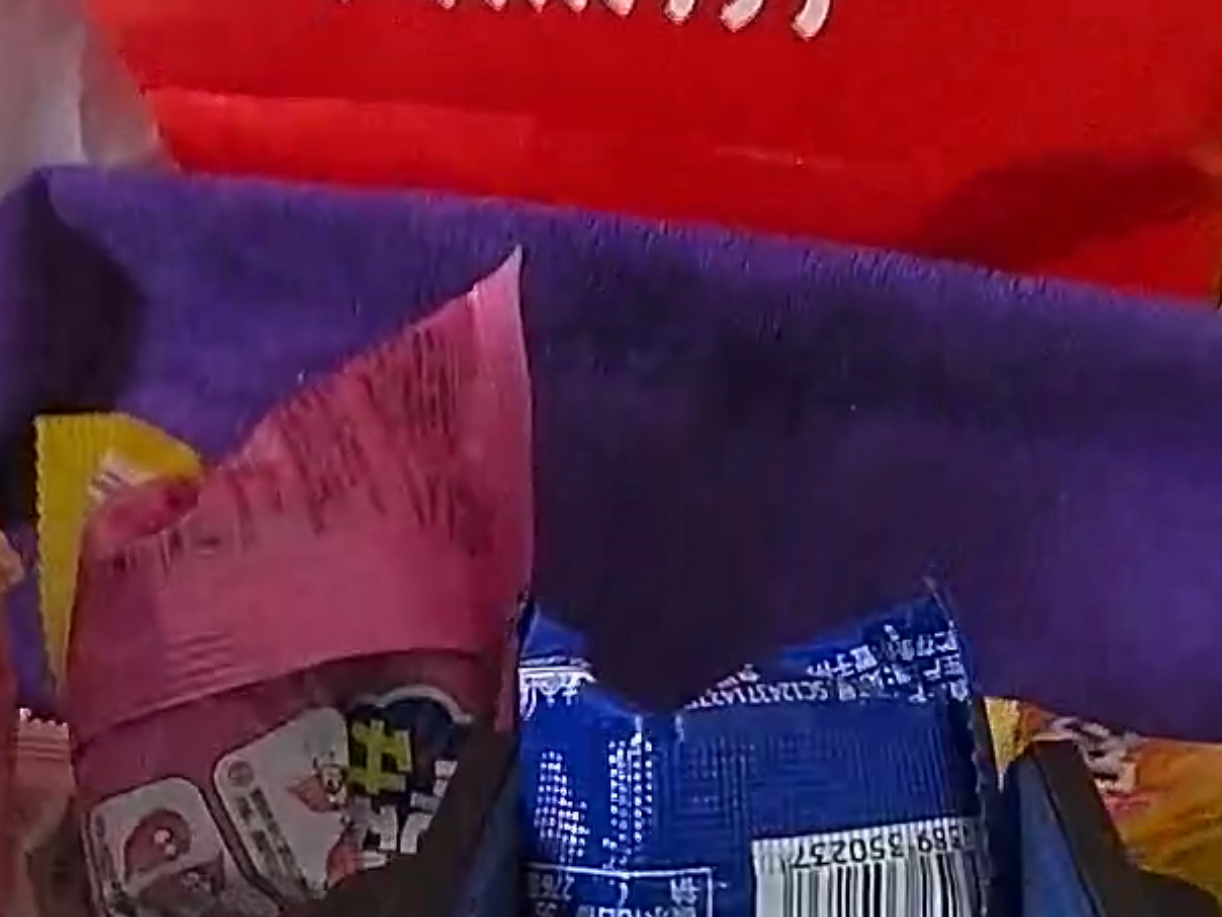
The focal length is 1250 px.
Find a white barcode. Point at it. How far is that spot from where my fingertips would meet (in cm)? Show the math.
Where the fingertips would meet: pixel (785, 798), depth ≈ 12.9 cm
White barcode: pixel (889, 891), depth ≈ 10.4 cm
Forward = object depth − fingertip depth = 10.4 − 12.9 = -2.5 cm
Right of the fingertips ≈ 0.9 cm
Down from the fingertips ≈ 0.2 cm
Distance = √(forward² + right² + down²) = √((-2.5)² + 0.9² + 0.2²) = 2.7 cm
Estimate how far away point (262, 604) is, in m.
0.142
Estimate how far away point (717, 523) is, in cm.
21.8
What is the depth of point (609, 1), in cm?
19.0
